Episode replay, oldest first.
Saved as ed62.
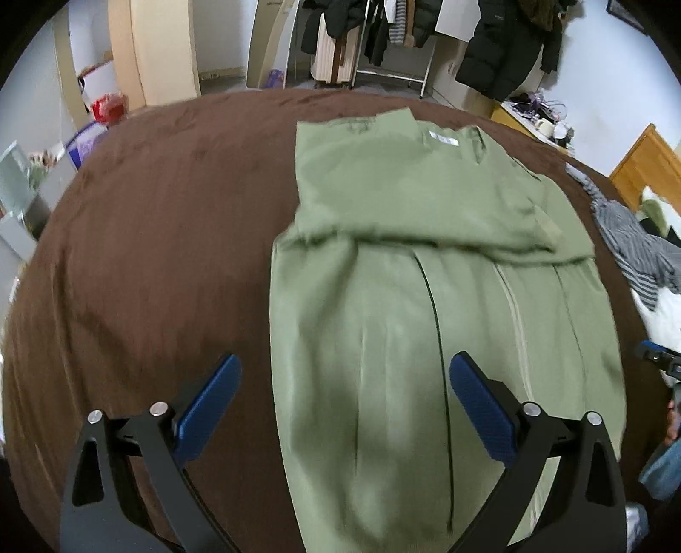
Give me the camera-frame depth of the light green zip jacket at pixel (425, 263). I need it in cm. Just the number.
26.7
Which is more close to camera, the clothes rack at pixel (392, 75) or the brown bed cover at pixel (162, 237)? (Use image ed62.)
brown bed cover
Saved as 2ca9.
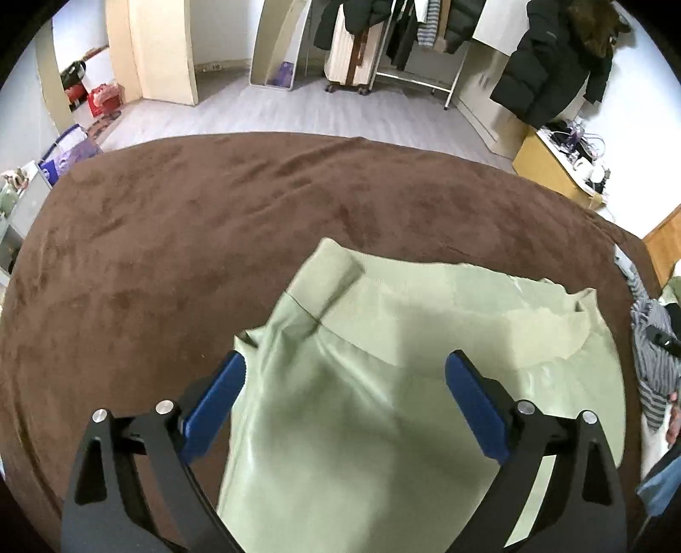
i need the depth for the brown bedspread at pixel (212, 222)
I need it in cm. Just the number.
23.6
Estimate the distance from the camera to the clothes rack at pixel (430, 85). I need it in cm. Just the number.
129.9
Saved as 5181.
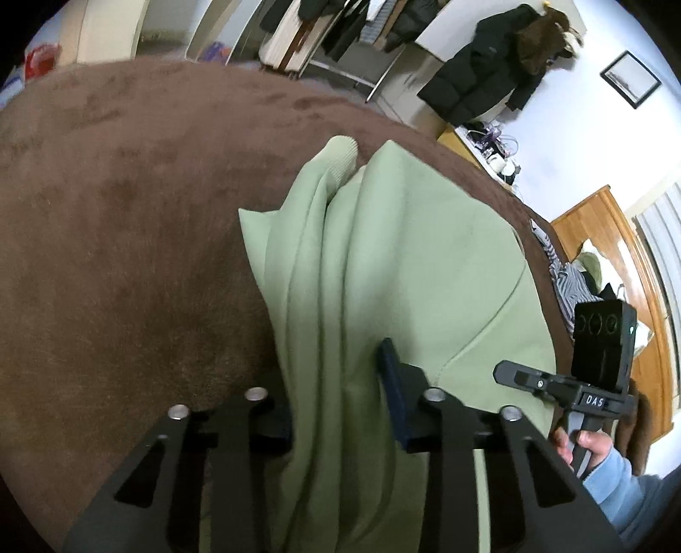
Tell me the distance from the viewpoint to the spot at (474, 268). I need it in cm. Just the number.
18.9
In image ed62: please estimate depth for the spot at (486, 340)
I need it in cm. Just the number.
22.6
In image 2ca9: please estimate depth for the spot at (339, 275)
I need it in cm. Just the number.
21.6
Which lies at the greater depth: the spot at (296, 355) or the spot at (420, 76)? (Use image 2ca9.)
spot at (420, 76)
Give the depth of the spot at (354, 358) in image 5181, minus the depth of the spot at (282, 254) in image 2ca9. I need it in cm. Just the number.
-12.1
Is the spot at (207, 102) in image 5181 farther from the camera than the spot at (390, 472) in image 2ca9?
Yes
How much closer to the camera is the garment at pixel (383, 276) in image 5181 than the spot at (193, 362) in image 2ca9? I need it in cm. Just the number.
5.3
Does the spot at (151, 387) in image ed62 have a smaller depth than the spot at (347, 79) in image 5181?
Yes
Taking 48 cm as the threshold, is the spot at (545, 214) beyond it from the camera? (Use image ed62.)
No
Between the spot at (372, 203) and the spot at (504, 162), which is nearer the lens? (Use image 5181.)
spot at (372, 203)
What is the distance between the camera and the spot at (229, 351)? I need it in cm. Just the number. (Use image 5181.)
12.3
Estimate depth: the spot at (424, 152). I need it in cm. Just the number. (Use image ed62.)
33.6
